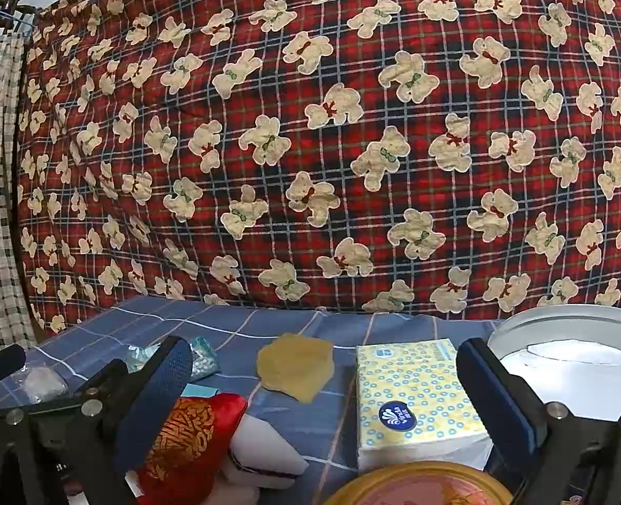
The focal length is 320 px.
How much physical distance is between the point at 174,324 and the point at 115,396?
0.414 meters

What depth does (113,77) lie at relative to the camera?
0.454m

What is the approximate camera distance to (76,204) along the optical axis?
0.603 metres

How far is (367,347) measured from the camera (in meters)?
0.279

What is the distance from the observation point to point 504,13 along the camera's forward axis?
11.11 inches

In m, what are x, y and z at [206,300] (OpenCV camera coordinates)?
(-0.187, 0.086, 0.554)

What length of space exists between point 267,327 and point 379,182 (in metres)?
0.249

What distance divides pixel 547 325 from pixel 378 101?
13.50 inches

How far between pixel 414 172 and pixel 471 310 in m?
0.221

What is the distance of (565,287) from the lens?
0.379 metres

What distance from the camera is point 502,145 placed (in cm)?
34.8

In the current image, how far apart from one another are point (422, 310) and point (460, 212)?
15.4 centimetres

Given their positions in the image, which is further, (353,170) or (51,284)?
(51,284)

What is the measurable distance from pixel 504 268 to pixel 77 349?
2.040ft

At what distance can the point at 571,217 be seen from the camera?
353 millimetres

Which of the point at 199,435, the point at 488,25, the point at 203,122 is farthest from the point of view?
the point at 203,122

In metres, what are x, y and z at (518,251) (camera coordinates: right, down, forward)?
(0.293, 0.000, 0.385)

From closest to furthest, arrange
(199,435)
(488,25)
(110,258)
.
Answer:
(199,435) < (488,25) < (110,258)

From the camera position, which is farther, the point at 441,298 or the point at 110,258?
the point at 110,258

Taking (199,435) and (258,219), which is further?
(258,219)

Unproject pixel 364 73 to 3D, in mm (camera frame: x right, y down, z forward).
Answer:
(68, -229, 361)

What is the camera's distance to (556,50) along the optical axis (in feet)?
0.936

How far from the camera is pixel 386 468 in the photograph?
144 millimetres
